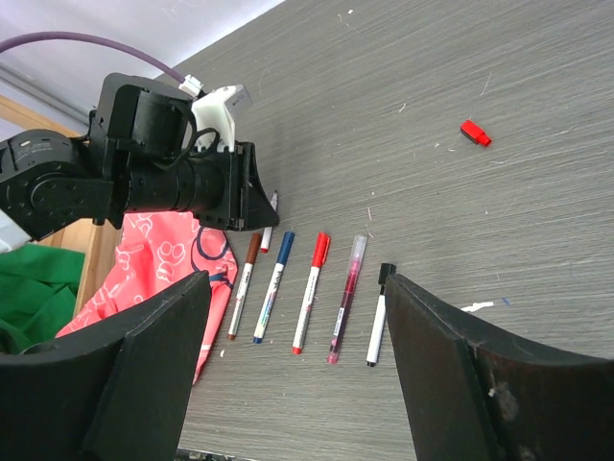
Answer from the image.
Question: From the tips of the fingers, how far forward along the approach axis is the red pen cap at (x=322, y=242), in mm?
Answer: 195mm

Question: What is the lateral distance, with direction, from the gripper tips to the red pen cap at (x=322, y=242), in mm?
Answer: 27mm right

